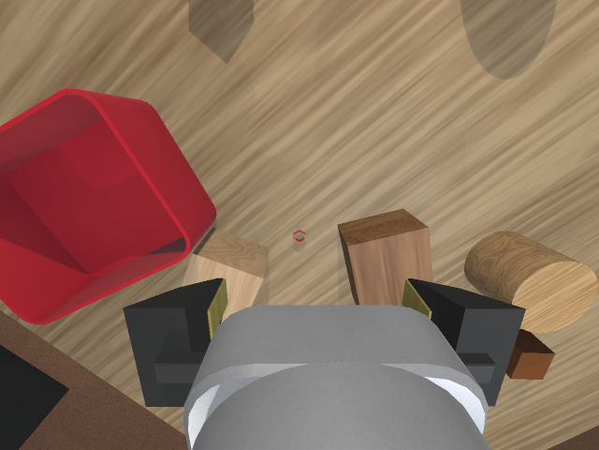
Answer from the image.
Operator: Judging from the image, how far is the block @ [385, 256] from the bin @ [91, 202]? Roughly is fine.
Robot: 22 cm
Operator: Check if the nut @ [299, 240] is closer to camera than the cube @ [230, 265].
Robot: nope
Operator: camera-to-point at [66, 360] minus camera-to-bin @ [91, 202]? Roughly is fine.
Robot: 111 cm
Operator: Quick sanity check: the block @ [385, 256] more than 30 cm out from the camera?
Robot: nope
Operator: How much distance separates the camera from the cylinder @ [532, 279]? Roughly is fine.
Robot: 18 cm
